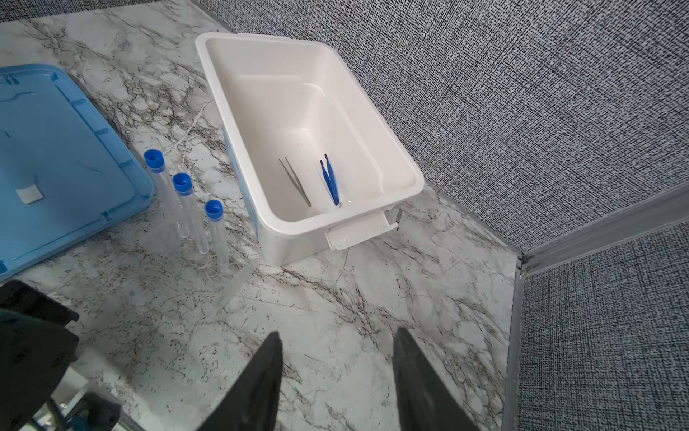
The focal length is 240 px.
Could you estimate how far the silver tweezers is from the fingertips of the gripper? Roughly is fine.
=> 40 cm
